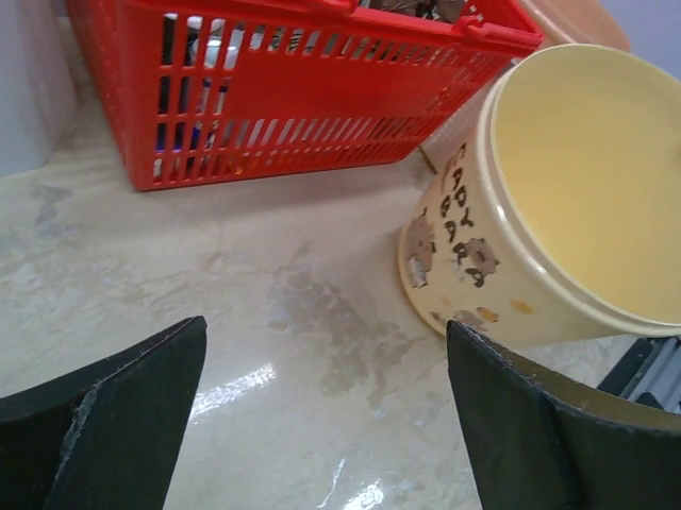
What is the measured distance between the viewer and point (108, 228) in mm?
380

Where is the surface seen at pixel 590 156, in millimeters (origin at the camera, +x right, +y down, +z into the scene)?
(240, -101, 407)

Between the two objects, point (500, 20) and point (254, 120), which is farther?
point (500, 20)

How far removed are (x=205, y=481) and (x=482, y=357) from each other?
292 mm

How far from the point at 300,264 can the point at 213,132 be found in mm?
161

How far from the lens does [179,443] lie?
0.408 ft

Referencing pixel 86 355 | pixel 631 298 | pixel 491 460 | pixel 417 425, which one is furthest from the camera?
pixel 417 425

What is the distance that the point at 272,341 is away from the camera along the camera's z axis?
39.8 centimetres

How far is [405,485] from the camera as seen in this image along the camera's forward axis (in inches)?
15.20

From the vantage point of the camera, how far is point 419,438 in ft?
1.365

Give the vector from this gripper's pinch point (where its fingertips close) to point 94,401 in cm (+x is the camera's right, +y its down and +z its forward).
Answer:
(-4.2, 0.4, -6.8)

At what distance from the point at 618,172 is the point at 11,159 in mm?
555

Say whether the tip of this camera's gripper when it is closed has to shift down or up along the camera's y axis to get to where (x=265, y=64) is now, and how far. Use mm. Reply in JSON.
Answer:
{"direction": "up", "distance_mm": 174}

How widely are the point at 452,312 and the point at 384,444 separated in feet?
0.467

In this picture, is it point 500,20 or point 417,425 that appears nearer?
point 417,425

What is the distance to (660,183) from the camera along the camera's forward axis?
1.231 feet

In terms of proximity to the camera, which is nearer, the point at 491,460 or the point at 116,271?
the point at 491,460

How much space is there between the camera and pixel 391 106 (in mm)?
455

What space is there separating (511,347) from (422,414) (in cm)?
11.9

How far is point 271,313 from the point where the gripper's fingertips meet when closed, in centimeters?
27.3

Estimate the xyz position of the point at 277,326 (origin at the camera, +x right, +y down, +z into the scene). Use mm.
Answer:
(-69, 67, 408)

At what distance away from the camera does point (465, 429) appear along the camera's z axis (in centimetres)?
12.4

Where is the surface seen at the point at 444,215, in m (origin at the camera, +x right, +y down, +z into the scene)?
(0.081, -0.036, 0.349)

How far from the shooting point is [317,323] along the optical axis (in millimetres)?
430

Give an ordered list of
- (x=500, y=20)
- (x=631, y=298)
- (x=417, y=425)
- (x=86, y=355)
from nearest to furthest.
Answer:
(x=86, y=355), (x=631, y=298), (x=417, y=425), (x=500, y=20)

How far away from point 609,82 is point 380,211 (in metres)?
0.287

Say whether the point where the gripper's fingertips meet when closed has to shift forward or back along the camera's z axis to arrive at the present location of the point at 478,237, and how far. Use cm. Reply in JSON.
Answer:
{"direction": "forward", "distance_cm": 15.9}
